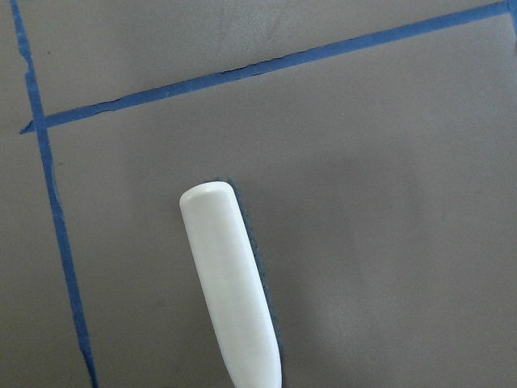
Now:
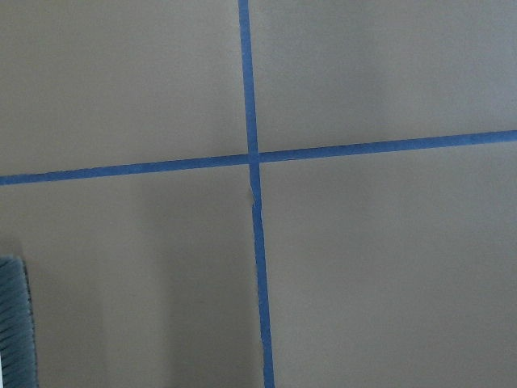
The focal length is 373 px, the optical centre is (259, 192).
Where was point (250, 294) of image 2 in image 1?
out of view
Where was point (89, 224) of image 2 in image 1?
[344, 125]
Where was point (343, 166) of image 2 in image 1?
out of view
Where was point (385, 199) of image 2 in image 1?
out of view
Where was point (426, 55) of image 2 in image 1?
out of view
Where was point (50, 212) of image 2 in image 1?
[292, 120]
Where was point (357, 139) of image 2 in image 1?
out of view
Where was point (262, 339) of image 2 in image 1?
out of view
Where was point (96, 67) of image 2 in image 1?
out of view
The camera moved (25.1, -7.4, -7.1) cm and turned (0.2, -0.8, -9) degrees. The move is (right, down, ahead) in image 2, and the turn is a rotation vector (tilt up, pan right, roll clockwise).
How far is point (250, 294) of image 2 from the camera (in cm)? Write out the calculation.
Match in image 1: out of view, so can't triangulate
Depth by eye ≈ 36.0 cm
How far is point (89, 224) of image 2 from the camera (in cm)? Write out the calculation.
Match in image 1: (344, 125)
Lens distortion: small
Corrected for the turn = (344, 125) rotated by (-0.2, 0.8, 9) degrees = (359, 141)
Shift in x = 359 − 89 = 270 px
Pixels from centre = 359 − 259 = 100 px
Depth = (focal length × move right − pixels from centre × move ahead) ÷ shift = (373 × 25.1 − 100 × (-7.1)) ÷ 270 = (9362.3 − (-710)) ÷ 270 = 10072.3 ÷ 270 = 37.3 cm
